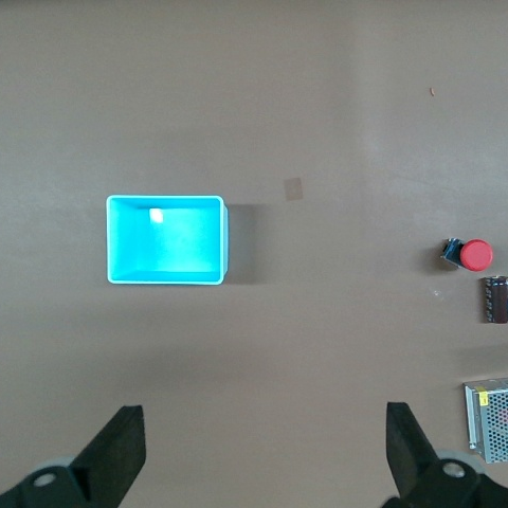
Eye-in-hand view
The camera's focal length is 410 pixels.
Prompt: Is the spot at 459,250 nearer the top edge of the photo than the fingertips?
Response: yes

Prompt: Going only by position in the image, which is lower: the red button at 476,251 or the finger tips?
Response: the finger tips

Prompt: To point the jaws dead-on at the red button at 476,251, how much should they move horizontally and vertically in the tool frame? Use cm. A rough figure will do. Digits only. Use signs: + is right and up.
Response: [23, 4]

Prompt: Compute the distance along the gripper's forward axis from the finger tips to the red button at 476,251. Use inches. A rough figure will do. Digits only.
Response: 13

